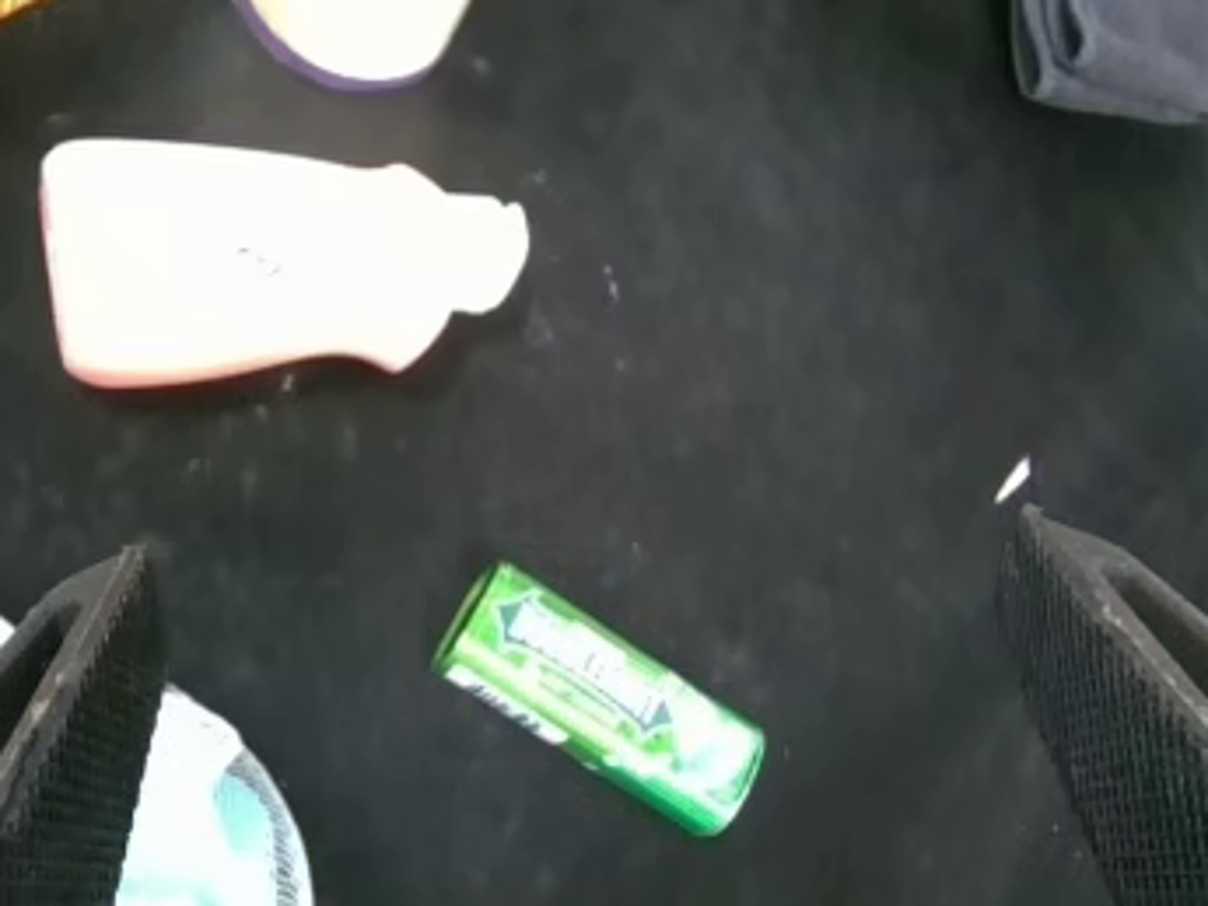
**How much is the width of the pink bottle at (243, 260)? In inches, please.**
1.9 inches.

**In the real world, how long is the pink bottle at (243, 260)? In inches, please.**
4.5 inches.

